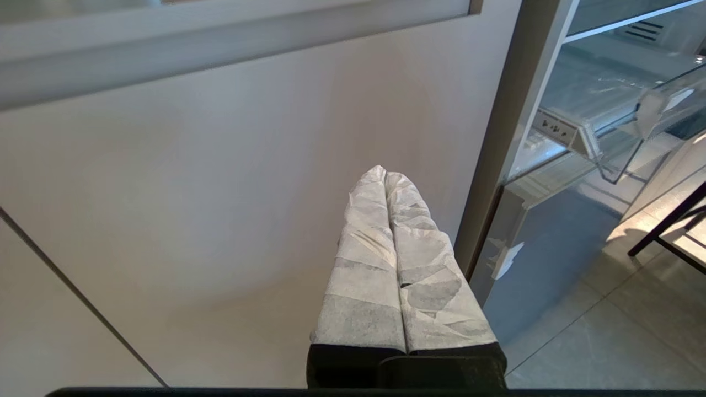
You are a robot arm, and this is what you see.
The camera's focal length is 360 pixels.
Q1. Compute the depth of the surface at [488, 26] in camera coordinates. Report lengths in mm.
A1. Close to 389 millimeters.

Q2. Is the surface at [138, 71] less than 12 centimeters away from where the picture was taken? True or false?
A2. false

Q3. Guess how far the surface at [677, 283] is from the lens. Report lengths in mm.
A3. I'd say 1310 millimeters.

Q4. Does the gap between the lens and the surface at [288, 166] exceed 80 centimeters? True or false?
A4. false

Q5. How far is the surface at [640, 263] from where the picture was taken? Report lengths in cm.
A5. Looks like 136.9 centimeters.

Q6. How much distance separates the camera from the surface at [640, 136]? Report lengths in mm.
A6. Somewhere near 454 millimeters.

